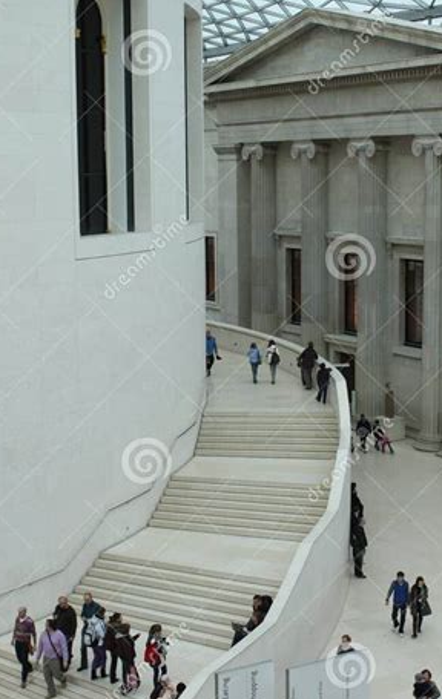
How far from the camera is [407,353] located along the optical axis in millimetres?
37816

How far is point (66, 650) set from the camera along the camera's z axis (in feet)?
60.0

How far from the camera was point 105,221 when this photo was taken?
2406 cm

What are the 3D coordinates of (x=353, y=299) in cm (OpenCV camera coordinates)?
(456, -171, 4080)

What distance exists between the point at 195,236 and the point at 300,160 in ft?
47.7

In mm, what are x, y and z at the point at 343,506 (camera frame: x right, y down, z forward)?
(2411, 3109, 23372)

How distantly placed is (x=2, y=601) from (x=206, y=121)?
3064cm

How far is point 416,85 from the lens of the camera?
35.0 metres

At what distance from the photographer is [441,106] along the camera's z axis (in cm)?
3421

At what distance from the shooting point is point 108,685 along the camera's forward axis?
59.1ft

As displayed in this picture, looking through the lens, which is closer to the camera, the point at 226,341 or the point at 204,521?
the point at 204,521

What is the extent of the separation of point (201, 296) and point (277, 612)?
12255 mm

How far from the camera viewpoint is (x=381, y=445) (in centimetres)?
3587

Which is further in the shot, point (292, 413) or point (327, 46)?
point (327, 46)

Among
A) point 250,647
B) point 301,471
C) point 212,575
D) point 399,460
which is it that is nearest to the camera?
point 250,647

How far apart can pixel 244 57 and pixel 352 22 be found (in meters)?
6.45

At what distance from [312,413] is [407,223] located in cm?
1072

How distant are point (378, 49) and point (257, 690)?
25.9 m

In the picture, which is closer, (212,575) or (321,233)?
(212,575)

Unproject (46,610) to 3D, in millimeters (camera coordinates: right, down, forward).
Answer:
(-3183, 4783, 21699)

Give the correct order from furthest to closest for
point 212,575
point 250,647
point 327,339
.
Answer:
point 327,339
point 212,575
point 250,647

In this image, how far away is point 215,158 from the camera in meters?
48.7

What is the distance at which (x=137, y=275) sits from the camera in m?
24.2
